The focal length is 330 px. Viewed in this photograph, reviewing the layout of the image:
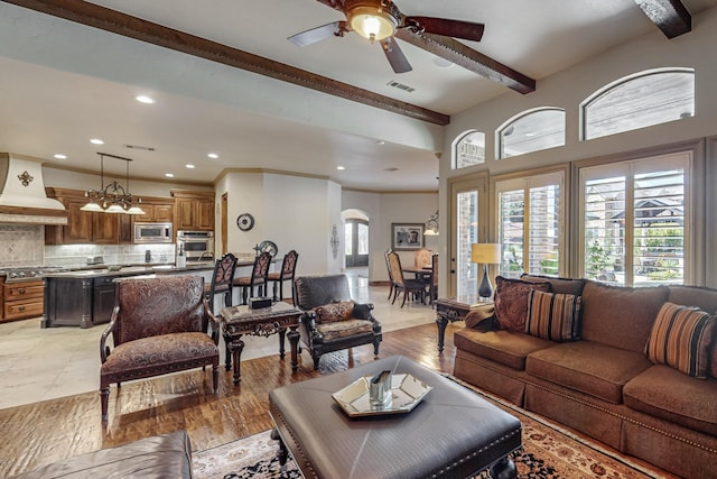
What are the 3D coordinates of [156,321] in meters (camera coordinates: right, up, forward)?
(-1.89, -0.76, 3.10)

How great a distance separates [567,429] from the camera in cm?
238

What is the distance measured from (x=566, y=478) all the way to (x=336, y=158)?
5.46 meters

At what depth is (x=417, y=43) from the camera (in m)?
3.13

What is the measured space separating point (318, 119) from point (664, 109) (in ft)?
12.2

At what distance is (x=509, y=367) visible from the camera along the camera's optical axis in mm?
2807

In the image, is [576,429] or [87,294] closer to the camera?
[576,429]

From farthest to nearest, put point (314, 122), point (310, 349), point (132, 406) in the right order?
point (314, 122) → point (310, 349) → point (132, 406)

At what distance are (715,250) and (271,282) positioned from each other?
21.6 ft

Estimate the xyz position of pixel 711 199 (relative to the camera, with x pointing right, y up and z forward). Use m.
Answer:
(3.14, 0.36, 2.95)

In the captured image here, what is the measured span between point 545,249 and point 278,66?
393 centimetres

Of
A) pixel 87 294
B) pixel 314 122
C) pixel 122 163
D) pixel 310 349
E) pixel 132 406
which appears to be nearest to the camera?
pixel 132 406

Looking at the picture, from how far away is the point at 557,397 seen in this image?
2461 millimetres

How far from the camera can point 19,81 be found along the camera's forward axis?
3.14m

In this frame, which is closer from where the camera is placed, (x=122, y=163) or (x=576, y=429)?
(x=576, y=429)

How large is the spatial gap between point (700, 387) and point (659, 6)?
2881 millimetres

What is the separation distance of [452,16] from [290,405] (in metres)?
3.43

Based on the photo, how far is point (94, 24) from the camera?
9.50 ft

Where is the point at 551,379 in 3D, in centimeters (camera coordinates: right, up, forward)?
(144, -104, 247)

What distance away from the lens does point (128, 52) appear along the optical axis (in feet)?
10.2

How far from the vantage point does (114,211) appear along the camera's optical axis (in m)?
6.15

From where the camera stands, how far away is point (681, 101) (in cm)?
323

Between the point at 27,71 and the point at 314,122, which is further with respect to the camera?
the point at 314,122
